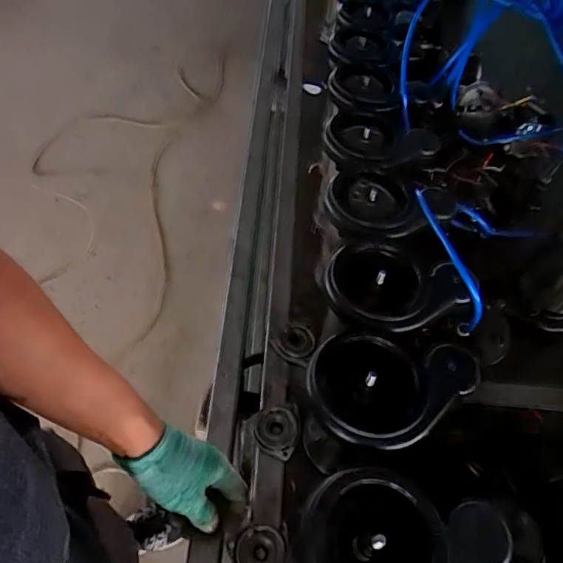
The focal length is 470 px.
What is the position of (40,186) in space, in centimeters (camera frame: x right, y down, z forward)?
(-93.0, -36.6, 183.0)

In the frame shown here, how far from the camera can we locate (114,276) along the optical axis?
1.704 m

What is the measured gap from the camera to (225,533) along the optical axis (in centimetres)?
52.1

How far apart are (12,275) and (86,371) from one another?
10.2 cm

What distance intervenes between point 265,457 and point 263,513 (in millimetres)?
62

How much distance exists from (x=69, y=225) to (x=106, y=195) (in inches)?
6.90

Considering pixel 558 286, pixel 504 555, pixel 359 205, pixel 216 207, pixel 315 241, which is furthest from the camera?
pixel 216 207

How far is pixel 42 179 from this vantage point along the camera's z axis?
1840mm

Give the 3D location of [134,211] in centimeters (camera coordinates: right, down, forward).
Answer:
(-55.8, -26.6, 180.5)

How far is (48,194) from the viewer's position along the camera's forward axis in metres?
1.803

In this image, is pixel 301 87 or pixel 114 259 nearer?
pixel 301 87

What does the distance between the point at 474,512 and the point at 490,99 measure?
939 millimetres

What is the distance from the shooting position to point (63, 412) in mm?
418

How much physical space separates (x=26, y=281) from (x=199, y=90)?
2.340 metres

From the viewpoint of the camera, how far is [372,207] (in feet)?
2.001

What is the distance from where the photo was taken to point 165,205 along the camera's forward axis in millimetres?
1843

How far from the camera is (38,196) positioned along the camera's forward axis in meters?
1.819

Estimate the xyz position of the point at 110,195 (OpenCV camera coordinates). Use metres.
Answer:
(-0.649, -0.327, 1.801)

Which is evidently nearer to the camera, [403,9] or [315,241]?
[315,241]

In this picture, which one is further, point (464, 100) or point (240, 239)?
point (464, 100)

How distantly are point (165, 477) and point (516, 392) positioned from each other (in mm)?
495

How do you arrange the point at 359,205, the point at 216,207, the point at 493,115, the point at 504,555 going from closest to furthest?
the point at 504,555 → the point at 359,205 → the point at 493,115 → the point at 216,207

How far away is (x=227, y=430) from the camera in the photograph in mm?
595
